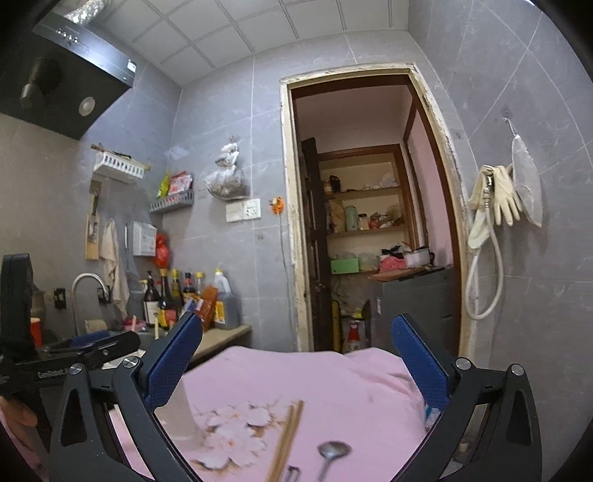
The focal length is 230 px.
By my estimate, the point at (x=143, y=183) is 99.5 cm from the camera.
From where the picture was taken, the point at (x=252, y=124) is about 101.9 cm away.
Comparing the point at (x=193, y=261) with the point at (x=247, y=424), the object at greater depth is the point at (x=193, y=261).
From the viewpoint of this photo, the point at (x=460, y=343) is 73.8 cm away.
